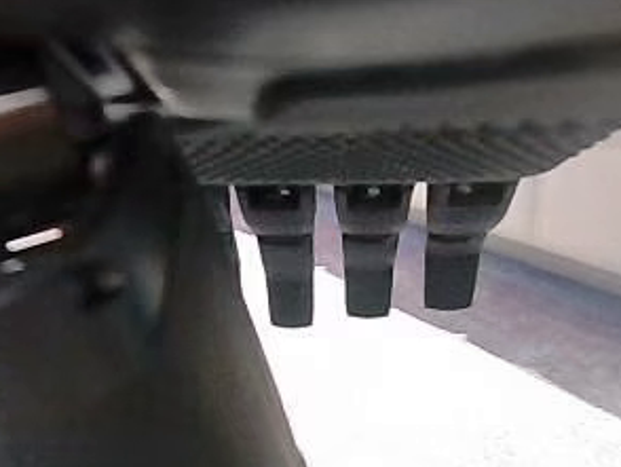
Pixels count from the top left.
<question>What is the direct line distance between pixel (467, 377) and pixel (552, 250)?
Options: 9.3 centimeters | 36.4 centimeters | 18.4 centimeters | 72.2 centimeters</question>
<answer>18.4 centimeters</answer>
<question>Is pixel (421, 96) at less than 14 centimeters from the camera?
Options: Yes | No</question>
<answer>Yes</answer>
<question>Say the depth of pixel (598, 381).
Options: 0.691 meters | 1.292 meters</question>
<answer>0.691 meters</answer>
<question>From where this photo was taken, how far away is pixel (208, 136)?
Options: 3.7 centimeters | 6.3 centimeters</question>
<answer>6.3 centimeters</answer>
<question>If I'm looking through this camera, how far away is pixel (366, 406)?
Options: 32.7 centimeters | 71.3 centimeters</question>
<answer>71.3 centimeters</answer>
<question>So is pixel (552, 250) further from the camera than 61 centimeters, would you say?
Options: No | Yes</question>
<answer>Yes</answer>
